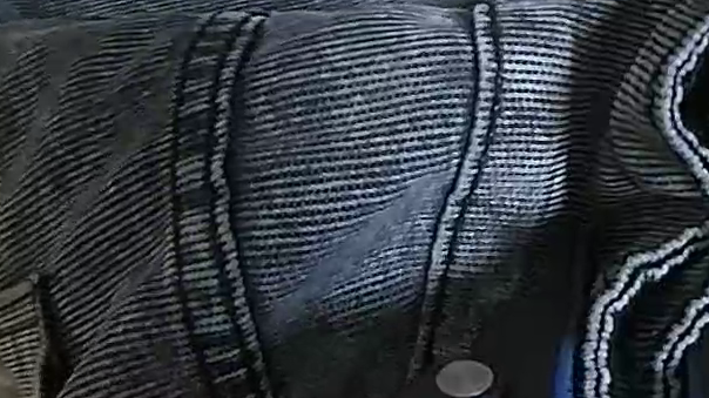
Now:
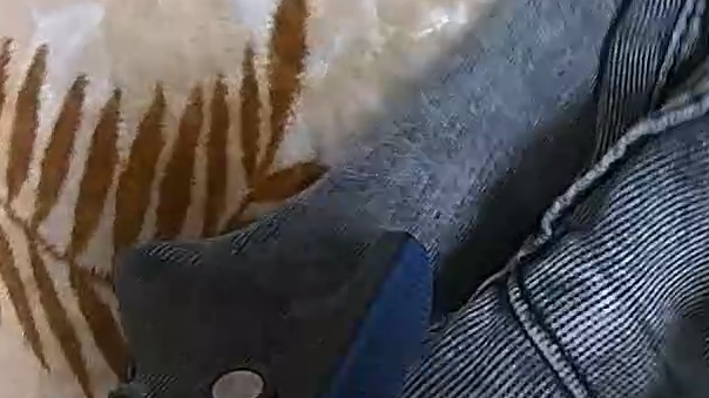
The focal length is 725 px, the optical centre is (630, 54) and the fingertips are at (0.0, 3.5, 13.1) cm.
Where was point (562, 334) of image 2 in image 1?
[507, 60]
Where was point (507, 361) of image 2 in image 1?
[438, 50]
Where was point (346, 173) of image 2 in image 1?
out of view
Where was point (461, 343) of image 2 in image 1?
[401, 14]
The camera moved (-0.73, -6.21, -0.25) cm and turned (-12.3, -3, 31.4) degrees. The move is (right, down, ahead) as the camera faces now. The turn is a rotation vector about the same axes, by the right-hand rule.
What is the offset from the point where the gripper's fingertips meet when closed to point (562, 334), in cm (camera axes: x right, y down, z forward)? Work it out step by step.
In image 1: (507, 60)
Lens distortion: large, but it has little effect on this depth
Corrected for the turn = (507, 60) rotated by (12.3, 3, -31.4) degrees = (522, -35)
Shift in y = -35 - 334 = -369 px
Pixels from centre = -35 - 54 = -89 px
Depth = (focal length * move down - pixels from centre * move ahead) / shift = (725 * (-6.21) - (-89) * (-0.25)) / (-369) = (-4502.25 - 22.25) / (-369) = -4524.5 / (-369) = 12.3 cm
Right of the camera ~ -1.2 cm
Down from the camera ~ 5.0 cm
Offset = (right, down, depth) - fingertips = (-1.2, 5.0, 12.3) - (0.0, 3.5, 13.1) = (-1.2, 1.5, -0.8) cm
Between the fingers? maybe
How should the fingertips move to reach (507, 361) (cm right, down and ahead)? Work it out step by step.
In image 1: (438, 50)
Lens distortion: large, but it has little effect on this depth
Corrected for the turn = (438, 50) rotated by (12.3, 3, -31.4) degrees = (459, -8)
Shift in y = -8 - 361 = -369 px
Pixels from centre = -8 - 54 = -62 px
Depth = (focal length * move down - pixels from centre * move ahead) / shift = (725 * (-6.21) - (-62) * (-0.25)) / (-369) = (-4502.25 - 15.5) / (-369) = -4517.75 / (-369) = 12.2 cm
Right of the camera ~ -2.2 cm
Down from the camera ~ 5.6 cm
Offset = (right, down, depth) - fingertips = (-2.2, 5.6, 12.2) - (0.0, 3.5, 13.1) = (-2.2, 2.1, -0.9) cm
Between the fingers? no
